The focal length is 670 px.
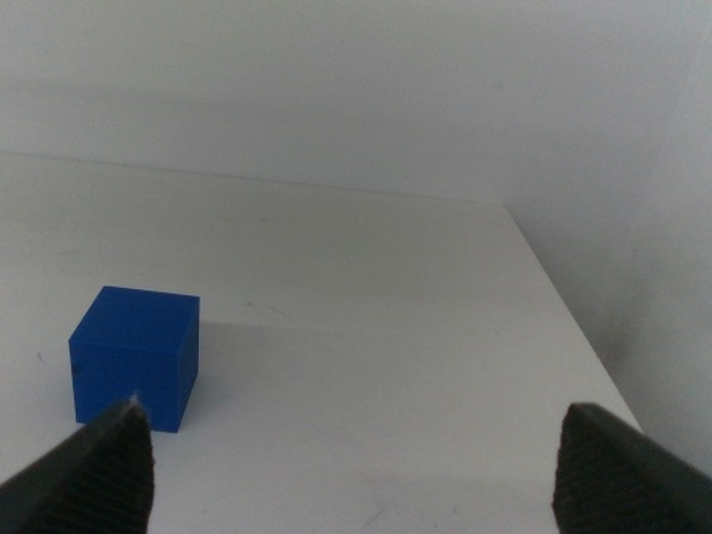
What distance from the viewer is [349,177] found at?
66.1cm

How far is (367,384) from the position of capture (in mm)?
400

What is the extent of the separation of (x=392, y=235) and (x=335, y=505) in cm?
31.1

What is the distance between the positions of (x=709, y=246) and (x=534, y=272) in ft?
0.49

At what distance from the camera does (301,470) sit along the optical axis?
0.33 m

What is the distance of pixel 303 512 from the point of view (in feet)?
1.01

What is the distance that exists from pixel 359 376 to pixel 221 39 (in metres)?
0.34

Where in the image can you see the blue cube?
[134,356]

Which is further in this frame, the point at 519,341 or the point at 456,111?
the point at 456,111

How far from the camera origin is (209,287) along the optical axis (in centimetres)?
46.7

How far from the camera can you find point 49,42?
0.58 meters

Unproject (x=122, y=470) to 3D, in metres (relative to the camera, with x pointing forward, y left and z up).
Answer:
(0.100, 0.035, -0.031)

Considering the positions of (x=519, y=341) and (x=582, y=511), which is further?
(x=519, y=341)

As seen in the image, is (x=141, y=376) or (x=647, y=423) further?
(x=647, y=423)

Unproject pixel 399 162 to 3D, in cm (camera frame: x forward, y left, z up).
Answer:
(65.8, -4.3, 10.2)

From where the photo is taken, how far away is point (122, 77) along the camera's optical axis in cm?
59.7

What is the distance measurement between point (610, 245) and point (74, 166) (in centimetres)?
54.6

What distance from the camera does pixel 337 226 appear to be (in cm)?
58.9
